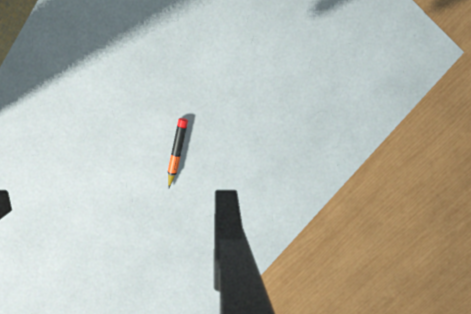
Q: How far would the fingers have to move in a straight line to touch the marker near x=177, y=149 (cm)? Use a full sentence.
A: From the fingertips, the distance to the marker near x=177, y=149 comes to 18.4 cm.
Q: How much do I need to move up or down, in my own frame, to center the gripper on the spot at x=454, y=63 (cm)? Use a full sentence.
A: In the end effector frame, the vertical misalignment between the approach axis and the spot at x=454, y=63 is 5.3 cm up.
Q: Would you say the spot at x=454, y=63 is left or right of the gripper? Use a full sentence.
A: With the gripper as reference, the spot at x=454, y=63 sits to the right.
Q: Quick check: fingertips to the spot at x=394, y=78, along the approach axis, how far (cm)? Use a full sentence.
A: The forward distance from the fingertips along the approach axis to the spot at x=394, y=78 is 20.6 cm.
